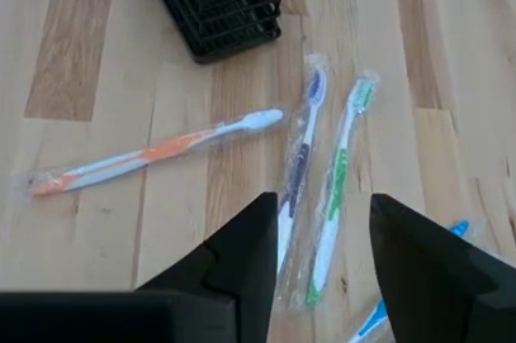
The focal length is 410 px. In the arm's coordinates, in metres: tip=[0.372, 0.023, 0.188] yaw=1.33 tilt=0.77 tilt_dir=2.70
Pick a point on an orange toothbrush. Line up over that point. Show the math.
Orange toothbrush: pixel (152, 157)
Spot straight below the gripper: (245, 269)
Error right in the image ~ -0.072 m
Error up in the image ~ 0.076 m
Image right, in the arm's axes = (cos(yaw), sin(yaw)) = (cos(1.33), sin(1.33)) = (0.238, 0.971)
Image up, in the arm's axes = (-sin(yaw), cos(yaw)) = (-0.971, 0.238)
Move = error right * image right + error up * image up = -0.072 * (0.238, 0.971) + 0.076 * (-0.971, 0.238) = (-0.091, -0.052) m
New position = tip + move = (0.372, 0.023) + (-0.091, -0.052) = (0.281, -0.029) m
Length of the move = sqrt((-0.091)**2 + (-0.052)**2) = 0.105 m
Lined up before the move (within 0.02 m)? 0.105 >= 0.02, so no
